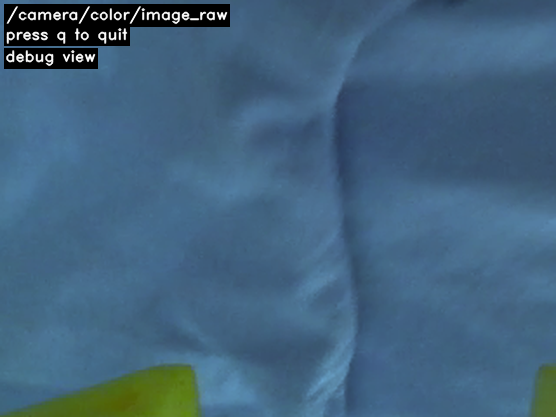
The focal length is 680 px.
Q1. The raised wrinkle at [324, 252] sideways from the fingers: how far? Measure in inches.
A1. 0.4 in left

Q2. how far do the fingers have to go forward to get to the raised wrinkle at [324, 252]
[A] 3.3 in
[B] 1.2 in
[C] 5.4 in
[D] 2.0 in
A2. D

